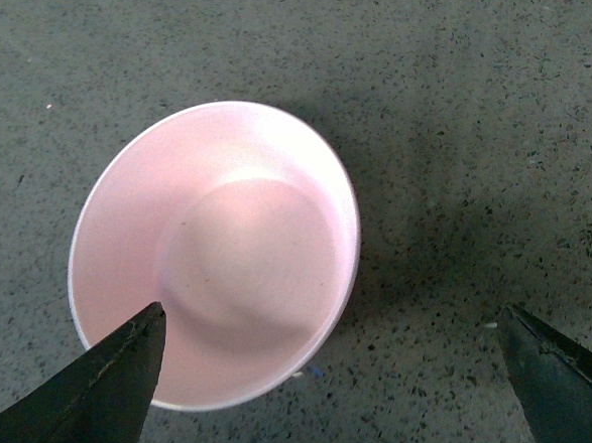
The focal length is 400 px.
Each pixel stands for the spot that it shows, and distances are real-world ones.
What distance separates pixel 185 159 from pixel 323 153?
2.95 inches

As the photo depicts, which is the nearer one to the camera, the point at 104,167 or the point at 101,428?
the point at 101,428

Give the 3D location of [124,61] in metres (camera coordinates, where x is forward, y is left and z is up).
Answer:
(0.266, 0.114, 0.106)

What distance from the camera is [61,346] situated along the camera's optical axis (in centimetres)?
20.2

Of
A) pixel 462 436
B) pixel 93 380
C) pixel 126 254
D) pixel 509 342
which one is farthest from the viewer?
pixel 126 254

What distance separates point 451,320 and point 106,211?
157mm

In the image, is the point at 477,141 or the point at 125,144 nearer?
the point at 477,141

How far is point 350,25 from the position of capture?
227mm

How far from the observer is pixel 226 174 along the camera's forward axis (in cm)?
20.5

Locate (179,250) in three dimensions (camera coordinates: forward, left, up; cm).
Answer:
(20.5, 6.0, -1.5)

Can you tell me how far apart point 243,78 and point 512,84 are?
0.467ft

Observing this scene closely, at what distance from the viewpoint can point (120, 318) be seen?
0.574ft

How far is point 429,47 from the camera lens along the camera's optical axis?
0.21 metres

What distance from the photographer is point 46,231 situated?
231mm

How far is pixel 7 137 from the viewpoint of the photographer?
0.885 feet

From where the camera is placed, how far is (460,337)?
15.8cm

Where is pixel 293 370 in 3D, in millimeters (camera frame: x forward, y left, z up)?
(129, 1, -48)

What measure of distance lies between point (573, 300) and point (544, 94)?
3.76 inches

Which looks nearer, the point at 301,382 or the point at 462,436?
the point at 462,436

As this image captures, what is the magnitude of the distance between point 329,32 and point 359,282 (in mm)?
145

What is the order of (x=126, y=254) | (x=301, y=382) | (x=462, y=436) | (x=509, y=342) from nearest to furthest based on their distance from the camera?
(x=509, y=342)
(x=462, y=436)
(x=301, y=382)
(x=126, y=254)

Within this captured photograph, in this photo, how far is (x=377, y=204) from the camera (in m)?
0.19

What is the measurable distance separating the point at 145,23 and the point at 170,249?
0.17 metres
